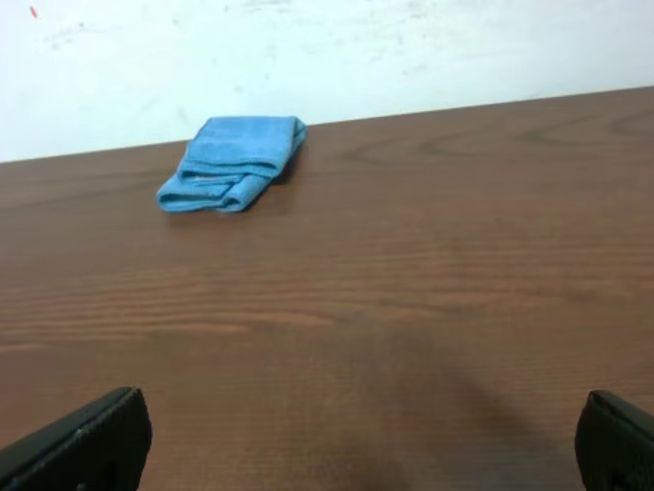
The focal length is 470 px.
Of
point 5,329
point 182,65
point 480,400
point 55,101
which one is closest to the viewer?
point 480,400

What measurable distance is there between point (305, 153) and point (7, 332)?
0.333 meters

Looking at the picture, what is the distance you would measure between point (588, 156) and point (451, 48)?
8.80 inches

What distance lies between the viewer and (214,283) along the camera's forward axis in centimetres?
38.9

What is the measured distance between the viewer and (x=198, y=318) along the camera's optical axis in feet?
1.177

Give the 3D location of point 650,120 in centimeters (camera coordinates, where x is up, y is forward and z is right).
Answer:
(13.7, 48.7, 35.4)

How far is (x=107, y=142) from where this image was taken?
0.690 meters

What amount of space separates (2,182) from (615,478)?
2.407 ft

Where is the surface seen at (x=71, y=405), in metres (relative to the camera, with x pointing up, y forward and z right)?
(-0.104, 0.314, -0.165)

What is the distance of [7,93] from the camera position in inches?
26.04

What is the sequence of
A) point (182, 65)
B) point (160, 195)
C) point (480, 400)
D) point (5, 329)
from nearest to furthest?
point (480, 400) → point (5, 329) → point (160, 195) → point (182, 65)

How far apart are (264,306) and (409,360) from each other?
4.71 inches

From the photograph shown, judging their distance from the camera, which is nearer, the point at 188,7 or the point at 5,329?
the point at 5,329

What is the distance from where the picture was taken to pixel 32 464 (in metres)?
0.067

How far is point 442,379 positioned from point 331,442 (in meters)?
0.075

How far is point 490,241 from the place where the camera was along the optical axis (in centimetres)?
37.1

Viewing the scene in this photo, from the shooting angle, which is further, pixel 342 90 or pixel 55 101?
pixel 55 101

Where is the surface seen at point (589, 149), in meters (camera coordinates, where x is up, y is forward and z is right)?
(0.098, 0.458, 0.268)

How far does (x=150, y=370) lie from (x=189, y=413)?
52mm

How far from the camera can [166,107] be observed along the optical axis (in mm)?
653

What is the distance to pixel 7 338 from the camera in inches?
14.90

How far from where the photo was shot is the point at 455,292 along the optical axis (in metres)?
0.333

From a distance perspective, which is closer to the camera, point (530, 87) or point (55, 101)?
point (530, 87)
